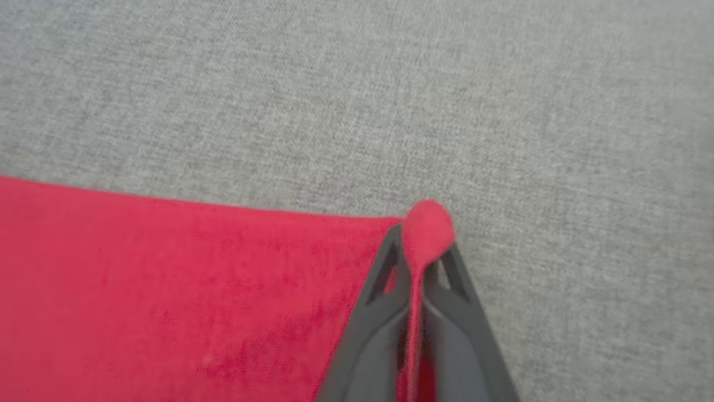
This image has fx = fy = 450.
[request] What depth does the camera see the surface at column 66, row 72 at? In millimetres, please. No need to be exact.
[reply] 149 mm
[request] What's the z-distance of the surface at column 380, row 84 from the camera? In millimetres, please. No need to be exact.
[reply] 127 mm
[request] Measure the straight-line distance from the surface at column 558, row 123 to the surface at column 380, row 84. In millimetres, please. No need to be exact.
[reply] 50 mm
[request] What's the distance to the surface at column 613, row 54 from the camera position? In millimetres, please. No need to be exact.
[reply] 118 mm
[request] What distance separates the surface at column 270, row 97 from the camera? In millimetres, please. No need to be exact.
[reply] 131 mm
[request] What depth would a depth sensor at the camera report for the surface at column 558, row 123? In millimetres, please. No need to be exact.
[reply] 113 mm
